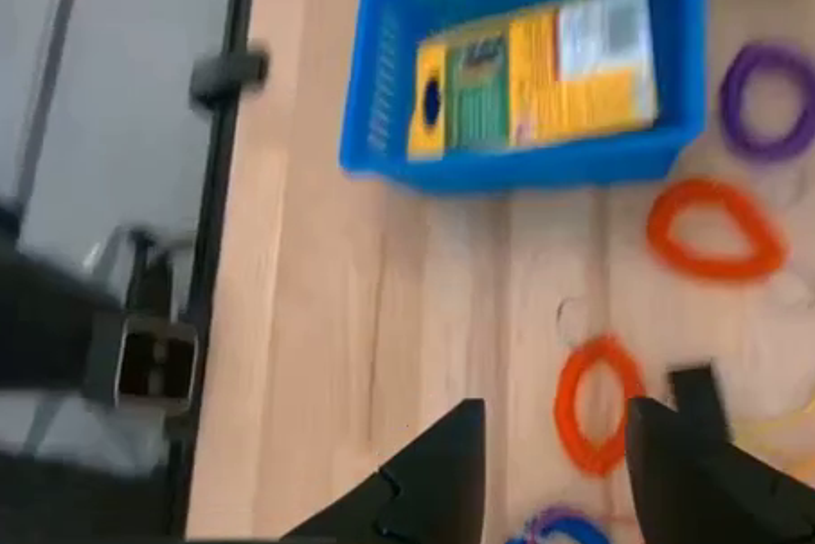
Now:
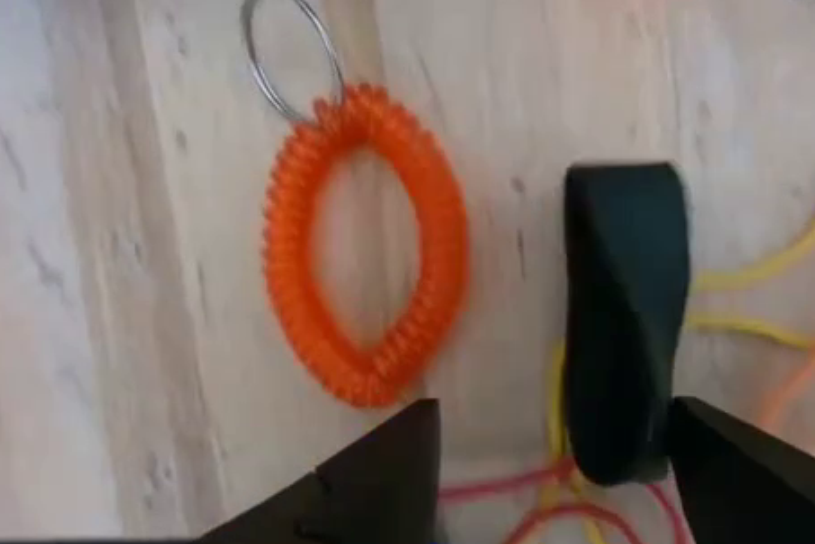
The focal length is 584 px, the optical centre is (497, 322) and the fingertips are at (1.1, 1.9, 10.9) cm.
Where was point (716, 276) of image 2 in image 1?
[753, 421]
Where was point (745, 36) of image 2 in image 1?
[776, 319]
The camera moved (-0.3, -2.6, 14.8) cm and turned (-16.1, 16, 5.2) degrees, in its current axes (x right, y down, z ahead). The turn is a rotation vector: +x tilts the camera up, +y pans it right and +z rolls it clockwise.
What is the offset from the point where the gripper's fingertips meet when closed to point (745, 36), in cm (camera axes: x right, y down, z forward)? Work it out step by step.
In image 1: (776, 319)
Lens distortion: small
Without the rotation = (776, 319) rotated by (16.1, -16, -5.2) degrees = (594, 140)
Parallax in x = 594 - 745 = -151 px
Pixels from centre = 594 - 497 = 97 px
Depth = (focal length * move right - pixels from centre * move ahead) / parallax = (584 * (-0.3) - 97 * 14.8) / (-151) = (-175.2 - 1435.6) / (-151) = -1610.8 / (-151) = 10.7 cm
Right of the camera = (x - centre x) * depth / focal length = (745 - 497) * 10.7 / 584 = 4.5 cm
Down from the camera = (y - centre y) * depth / focal length = (36 - 322) * 10.7 / 584 = -5.2 cm
From the fingertips = (right, down, depth) - fingertips = (4.5, -5.2, 10.7) - (1.1, 1.9, 10.9) = (3.4, -7.1, -0.2) cm
If I closed now, would that point be between the fingertips? no
